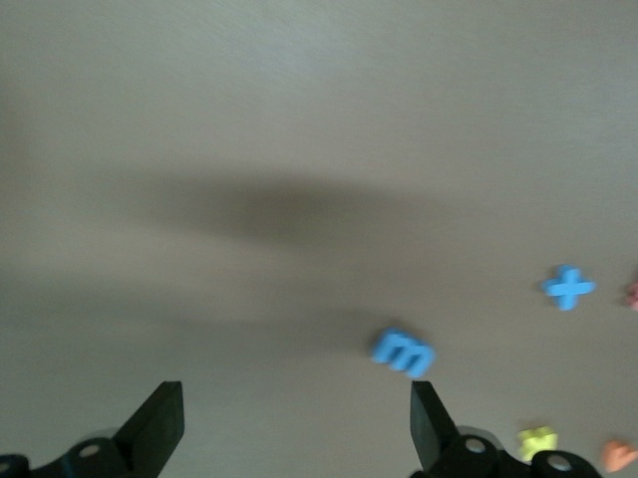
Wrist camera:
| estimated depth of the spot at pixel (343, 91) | 198 mm |
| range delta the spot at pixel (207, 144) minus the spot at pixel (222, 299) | -30 mm |
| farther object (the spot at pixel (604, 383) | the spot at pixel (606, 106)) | the spot at pixel (604, 383) |
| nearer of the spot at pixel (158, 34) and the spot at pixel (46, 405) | the spot at pixel (158, 34) |
